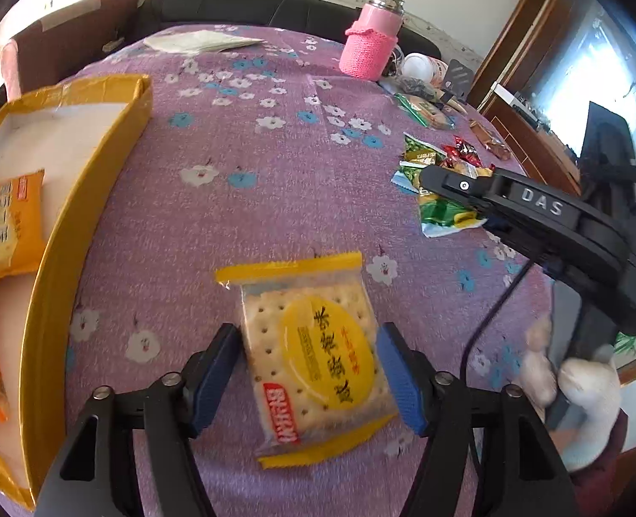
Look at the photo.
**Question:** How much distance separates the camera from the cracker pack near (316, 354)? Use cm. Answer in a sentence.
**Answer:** The distance from the camera to the cracker pack near (316, 354) is 11.3 centimetres.

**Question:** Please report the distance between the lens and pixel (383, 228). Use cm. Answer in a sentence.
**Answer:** The camera is separated from pixel (383, 228) by 19.4 centimetres.

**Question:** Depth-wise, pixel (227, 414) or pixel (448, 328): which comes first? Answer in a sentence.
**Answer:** Between pixel (227, 414) and pixel (448, 328), the lens is nearest to pixel (227, 414).

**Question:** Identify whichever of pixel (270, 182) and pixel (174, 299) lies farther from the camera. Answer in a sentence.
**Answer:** For pixel (270, 182) versus pixel (174, 299), the deeper object is pixel (270, 182).

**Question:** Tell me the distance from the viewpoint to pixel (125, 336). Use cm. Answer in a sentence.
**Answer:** Seen from the camera, pixel (125, 336) lies at a depth of 10.0 centimetres.

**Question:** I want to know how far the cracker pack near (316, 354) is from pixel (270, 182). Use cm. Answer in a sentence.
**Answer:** distance from the cracker pack near (316, 354) to pixel (270, 182) is roughly 12.5 centimetres

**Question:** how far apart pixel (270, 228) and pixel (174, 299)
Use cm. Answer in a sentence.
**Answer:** As the crow flies, pixel (270, 228) to pixel (174, 299) is 7.4 centimetres.

